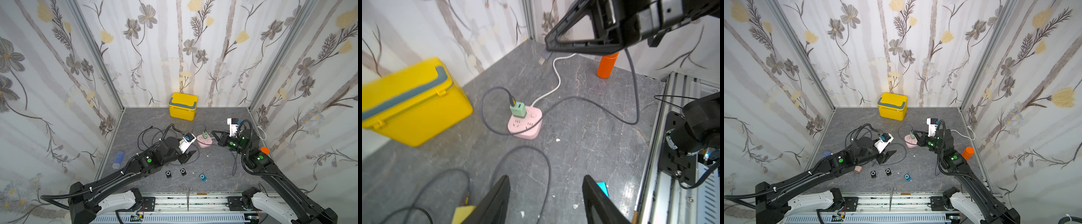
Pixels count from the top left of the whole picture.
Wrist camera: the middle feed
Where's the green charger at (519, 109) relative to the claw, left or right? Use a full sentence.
Compared with the jaws, the green charger at (519, 109) is off to the left.
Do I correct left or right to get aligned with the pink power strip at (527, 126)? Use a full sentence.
Relative to the end effector, the pink power strip at (527, 126) falls on the left.
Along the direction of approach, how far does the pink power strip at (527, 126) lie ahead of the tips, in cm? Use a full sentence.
The approach depth from the fingertips to the pink power strip at (527, 126) is about 25.6 centimeters.
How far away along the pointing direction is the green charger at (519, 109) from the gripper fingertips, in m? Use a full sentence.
Counting only the direction the gripper points, the green charger at (519, 109) is ahead of the jaw tips by 0.269 meters.
